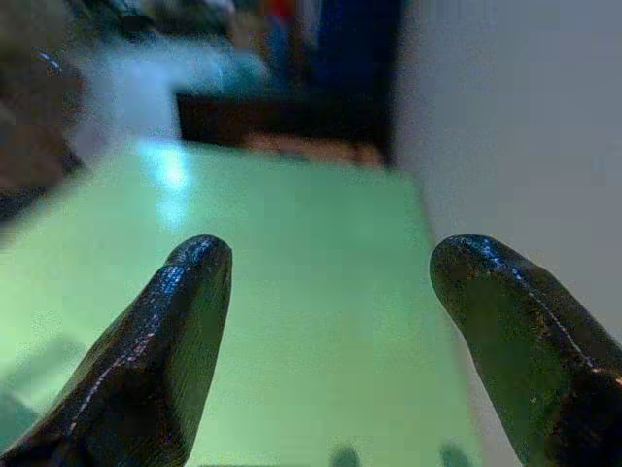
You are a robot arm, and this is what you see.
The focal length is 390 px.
Q: Who's farther from the camera here, the surface at column 378, row 350 or the surface at column 299, row 230?
A: the surface at column 299, row 230
Q: Give me the depth of the surface at column 43, row 305. Roughly is fine.
A: 32 centimetres
Q: The surface at column 42, row 130 is how far from the camera? Roughly is fine.
A: 82 centimetres
Q: depth from camera for the surface at column 552, row 315
Roughly is fine.
A: 7 centimetres
